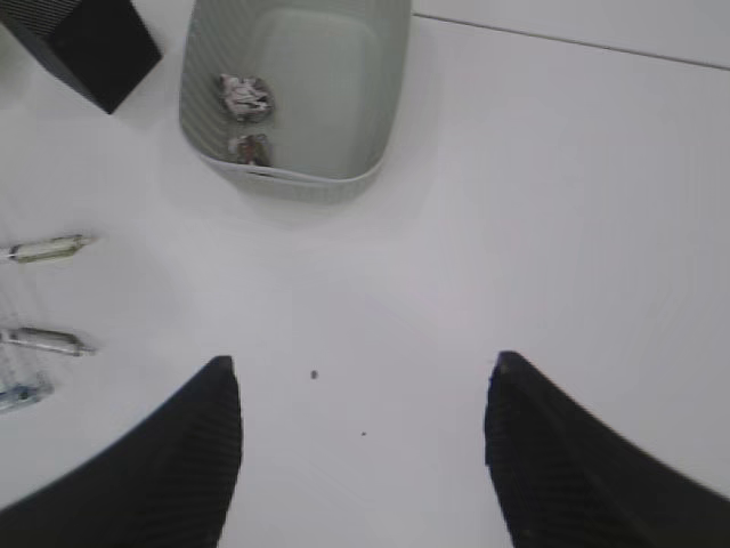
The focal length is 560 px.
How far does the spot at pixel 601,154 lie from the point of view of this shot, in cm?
49.3 cm

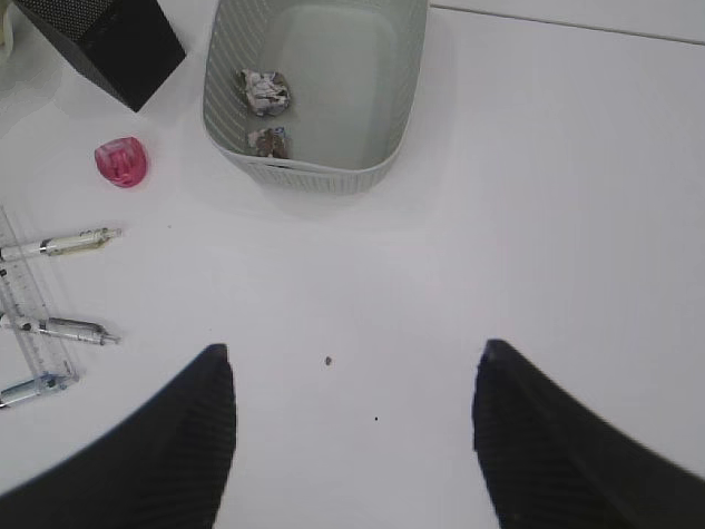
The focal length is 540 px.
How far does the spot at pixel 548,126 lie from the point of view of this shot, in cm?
47.9 cm

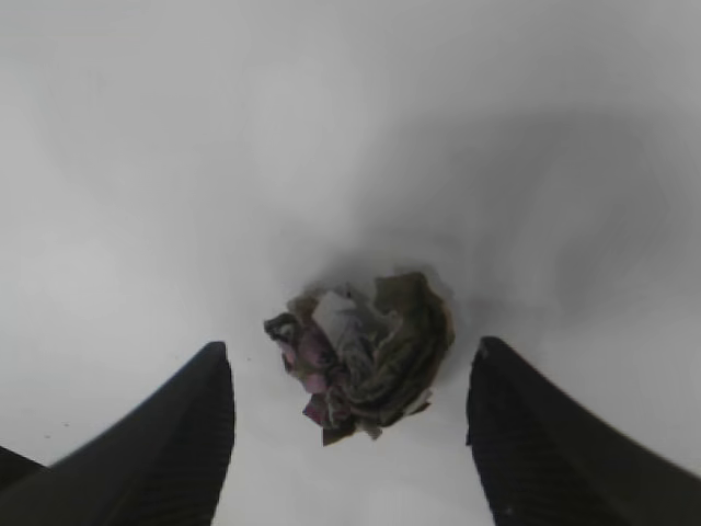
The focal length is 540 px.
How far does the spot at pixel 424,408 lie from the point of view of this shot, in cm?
14.5 cm

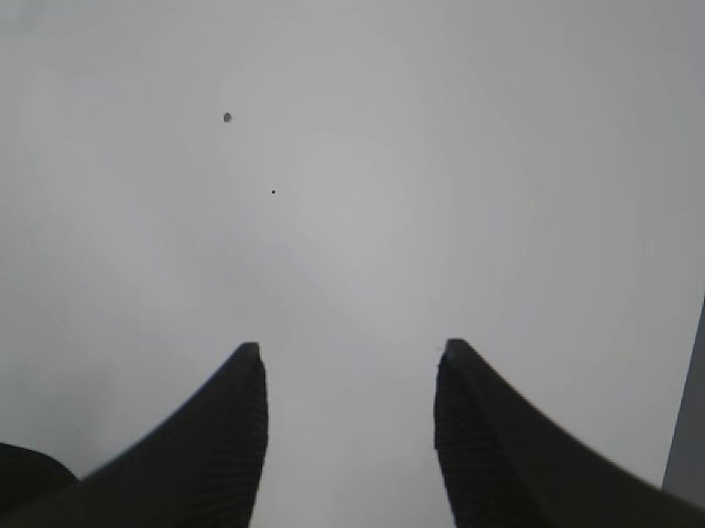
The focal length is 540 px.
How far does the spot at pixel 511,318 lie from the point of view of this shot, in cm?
40.5 cm

